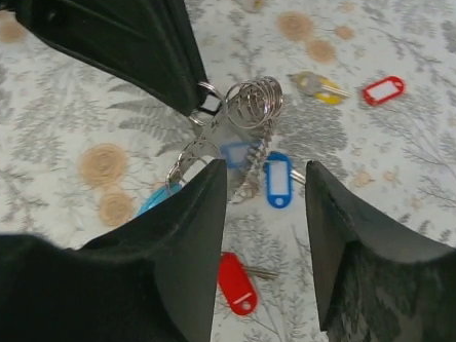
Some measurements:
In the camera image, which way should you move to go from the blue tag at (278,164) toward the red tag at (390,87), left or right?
right
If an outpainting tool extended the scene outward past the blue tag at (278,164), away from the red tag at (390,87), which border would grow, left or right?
left
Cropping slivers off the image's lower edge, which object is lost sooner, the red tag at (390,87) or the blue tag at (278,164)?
the blue tag
